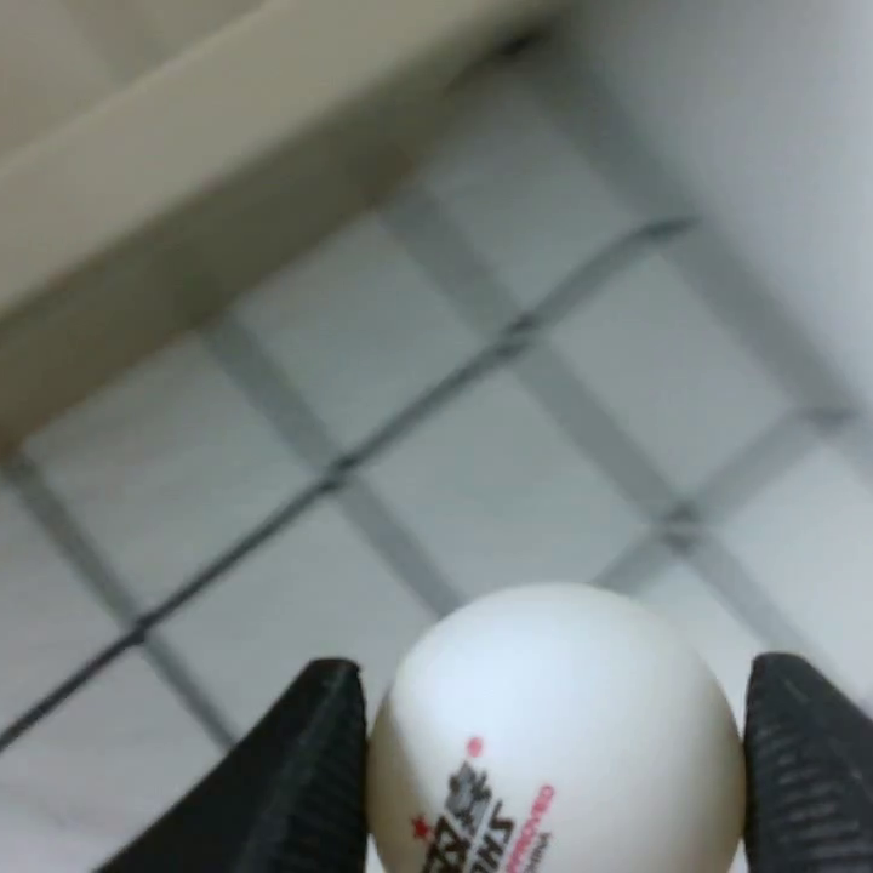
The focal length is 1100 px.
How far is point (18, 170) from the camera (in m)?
0.09
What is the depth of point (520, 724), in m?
0.10
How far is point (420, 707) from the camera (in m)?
0.11
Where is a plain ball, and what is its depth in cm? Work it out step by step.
Location: (555, 743)
Edge pixels: (374, 728), (736, 728)
Apparent size = 736 - 374 = 362 px
True size ≈ 3.6 cm
Distance = focal length × true size / apparent size = 1100 × 3.6 / 362 = 10.9 cm
